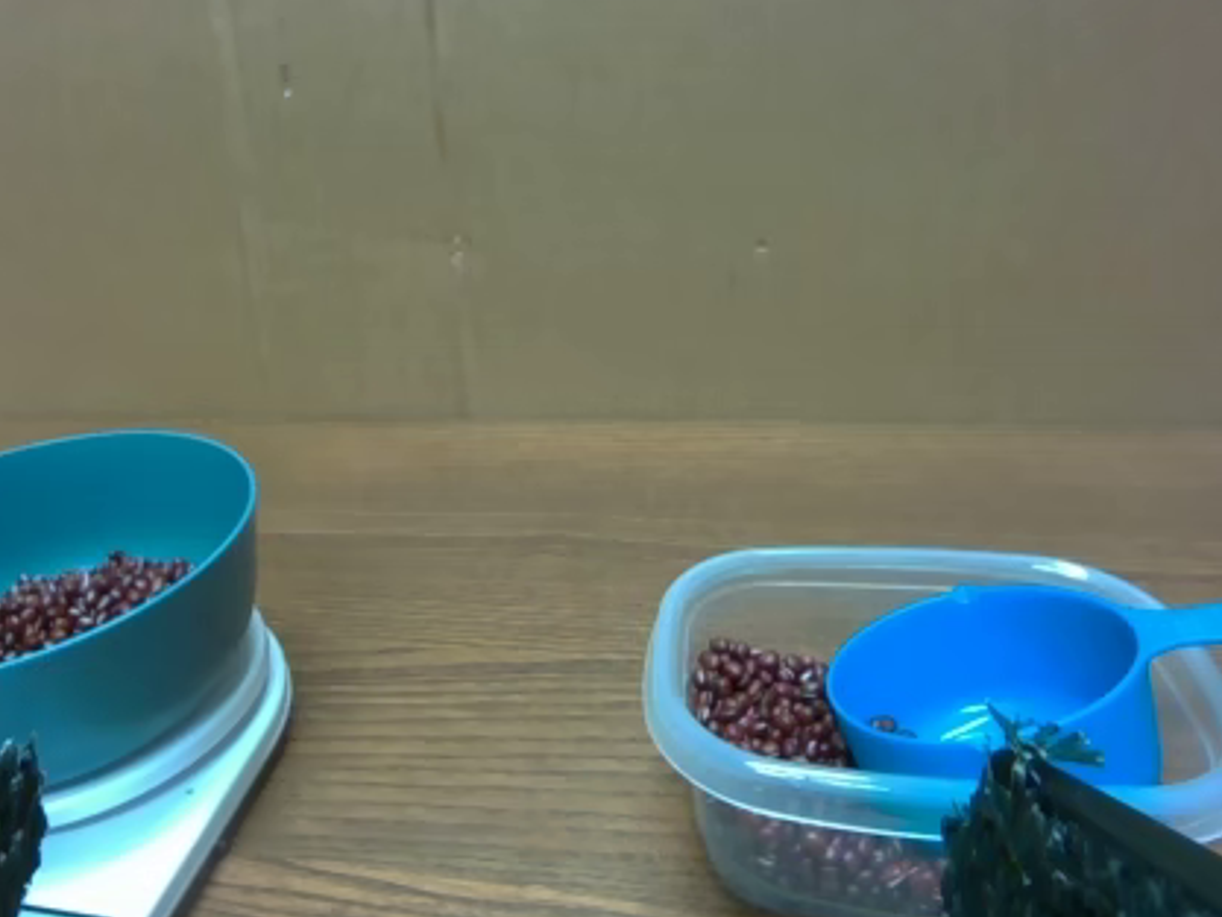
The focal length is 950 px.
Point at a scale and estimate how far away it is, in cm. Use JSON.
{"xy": [145, 818], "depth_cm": 31.4}
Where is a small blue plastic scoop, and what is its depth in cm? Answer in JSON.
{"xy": [1035, 654], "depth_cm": 30.1}
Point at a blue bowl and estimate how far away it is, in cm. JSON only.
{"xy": [65, 499], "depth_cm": 40.9}
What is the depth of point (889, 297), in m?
0.567
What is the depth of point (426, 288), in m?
0.626
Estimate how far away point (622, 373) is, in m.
0.622
